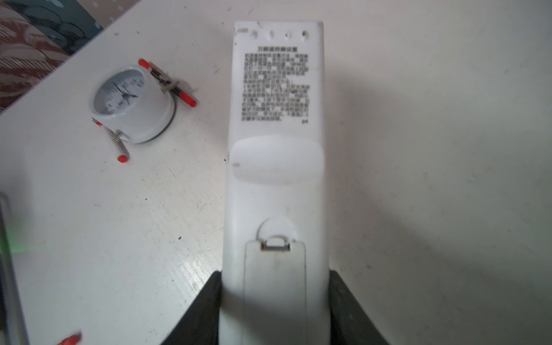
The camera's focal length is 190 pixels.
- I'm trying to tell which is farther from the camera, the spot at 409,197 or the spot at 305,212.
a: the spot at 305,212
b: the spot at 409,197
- b
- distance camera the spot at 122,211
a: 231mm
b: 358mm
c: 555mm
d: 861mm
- a
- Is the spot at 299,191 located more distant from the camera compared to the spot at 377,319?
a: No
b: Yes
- a
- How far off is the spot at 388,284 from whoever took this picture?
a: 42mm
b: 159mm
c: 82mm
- b
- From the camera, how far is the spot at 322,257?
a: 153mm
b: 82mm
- b
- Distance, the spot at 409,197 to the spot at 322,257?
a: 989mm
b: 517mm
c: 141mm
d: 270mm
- c
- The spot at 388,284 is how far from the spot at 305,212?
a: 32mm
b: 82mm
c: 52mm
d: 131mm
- d
